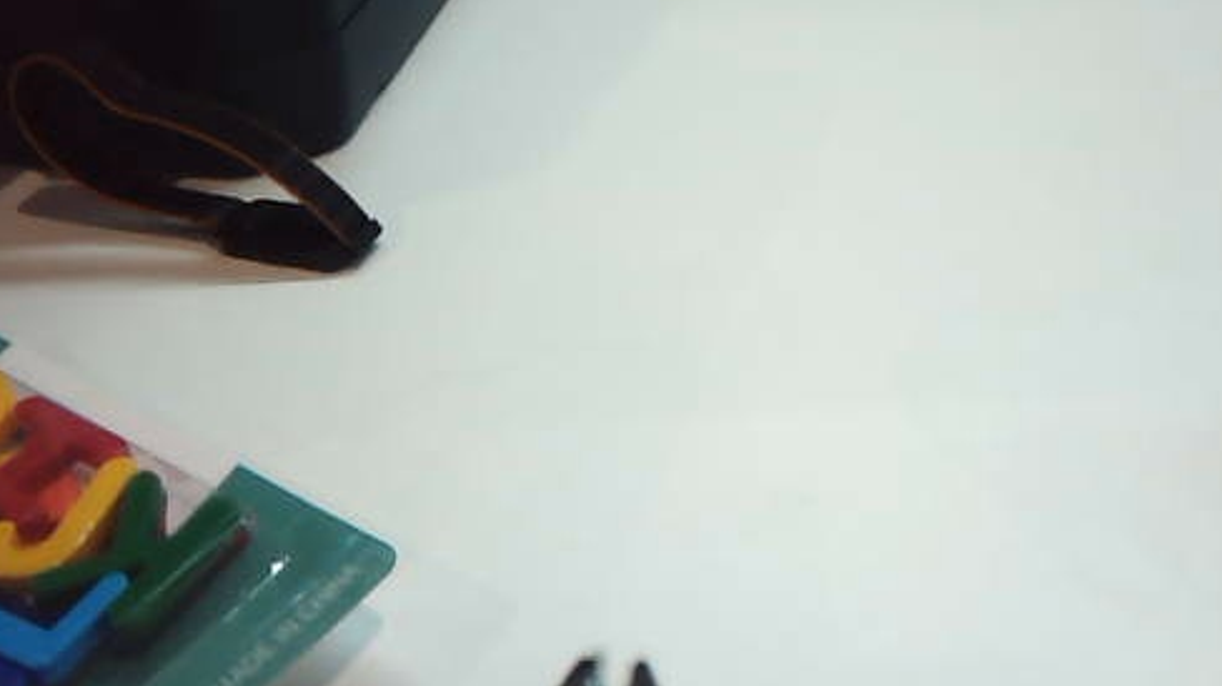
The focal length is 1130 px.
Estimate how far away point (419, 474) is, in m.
0.288
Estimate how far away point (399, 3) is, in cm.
45.1
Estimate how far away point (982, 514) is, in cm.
27.7
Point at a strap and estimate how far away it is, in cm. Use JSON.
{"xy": [78, 101], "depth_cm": 36.4}
